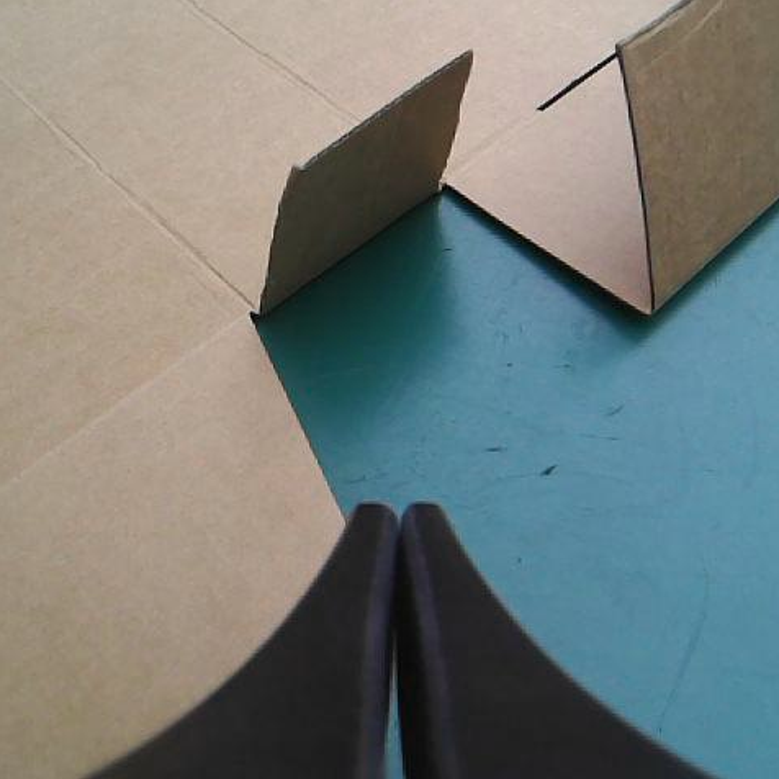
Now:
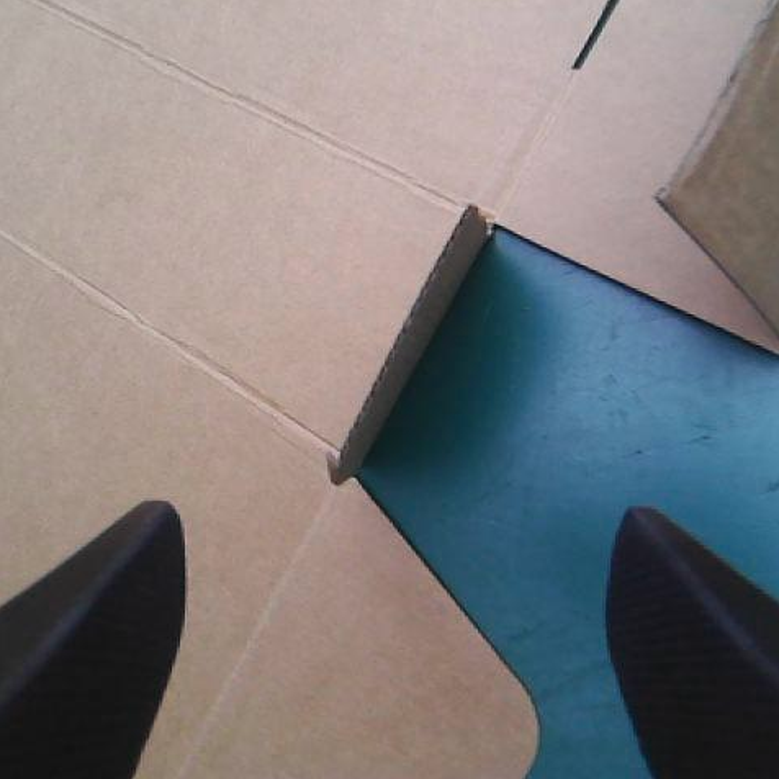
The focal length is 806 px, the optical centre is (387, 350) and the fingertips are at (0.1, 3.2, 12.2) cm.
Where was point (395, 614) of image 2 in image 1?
[244, 436]
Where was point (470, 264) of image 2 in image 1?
[414, 204]
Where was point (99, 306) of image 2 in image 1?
[65, 148]
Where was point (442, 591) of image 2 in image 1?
[297, 428]
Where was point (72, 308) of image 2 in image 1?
[38, 143]
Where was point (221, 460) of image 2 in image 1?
[127, 284]
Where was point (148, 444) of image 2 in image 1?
[58, 256]
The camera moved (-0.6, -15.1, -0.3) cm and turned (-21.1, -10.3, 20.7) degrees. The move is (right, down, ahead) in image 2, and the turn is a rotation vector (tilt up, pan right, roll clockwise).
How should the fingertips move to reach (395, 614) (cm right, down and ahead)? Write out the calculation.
Match in image 1: (244, 436)
Lens distortion: small
Without the rotation = (244, 436) rotated by (21.1, 10.3, -20.7) degrees = (373, 160)
Parallax in y = 160 − 614 = -454 px
Pixels from centre = 160 − 350 = -190 px
Depth = (focal length × move down − pixels from centre × move ahead) / parallax = (806 × (-15.1) − (-190) × (-0.3)) / (-454) = (-12170.6 − 57) / (-454) = -12227.6 / (-454) = 26.9 cm
Right of the camera = (x − centre x) × depth / focal length = (395 − 387) × 26.9 / 806 = 0.3 cm
Down from the camera = (y − centre y) × depth / focal length = (614 − 350) × 26.9 / 806 = 8.8 cm
Offset = (right, down, depth) − fingertips = (0.3, 8.8, 26.9) − (0.1, 3.2, 12.2) = (0.2, 5.6, 14.7) cm
Between the fingers? no
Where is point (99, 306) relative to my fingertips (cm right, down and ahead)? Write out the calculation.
Match in image 1: (65, 148)
Lens distortion: small
Without the rotation = (65, 148) rotated by (21.1, 10.3, -20.7) degrees = (79, -61)
Parallax in y = -61 − 306 = -367 px
Pixels from centre = -61 − 350 = -411 px
Depth = (focal length × move down − pixels from centre × move ahead) / parallax = (806 × (-15.1) − (-411) × (-0.3)) / (-367) = (-12170.6 − 123.3) / (-367) = -12293.9 / (-367) = 33.5 cm
Right of the camera = (x − centre x) × depth / focal length = (99 − 387) × 33.5 / 806 = -12.0 cm
Down from the camera = (y − centre y) × depth / focal length = (306 − 350) × 33.5 / 806 = -1.8 cm
Offset = (right, down, depth) − fingertips = (-12.0, -1.8, 33.5) − (0.1, 3.2, 12.2) = (-12.1, -5.0, 21.3) cm
Between the fingers? no
